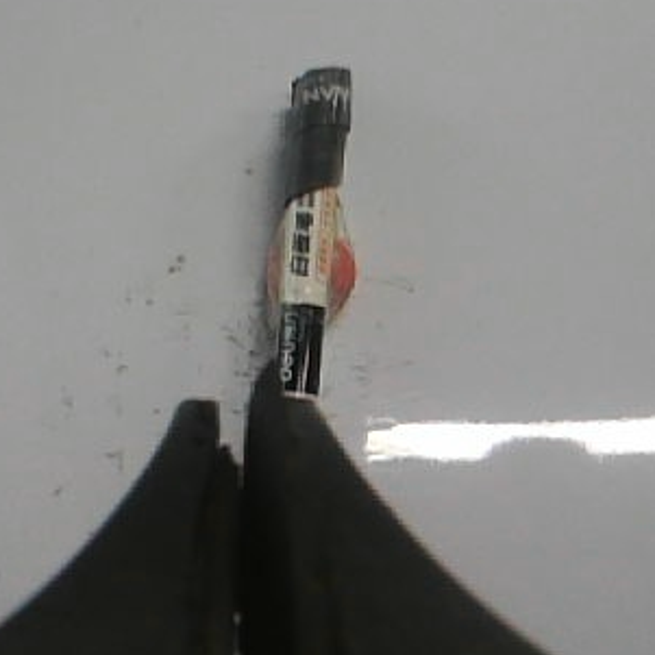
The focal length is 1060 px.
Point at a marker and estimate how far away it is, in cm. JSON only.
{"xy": [320, 101], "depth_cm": 35.0}
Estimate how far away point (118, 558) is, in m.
0.085
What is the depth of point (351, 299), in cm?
36.1
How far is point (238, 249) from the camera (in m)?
0.367
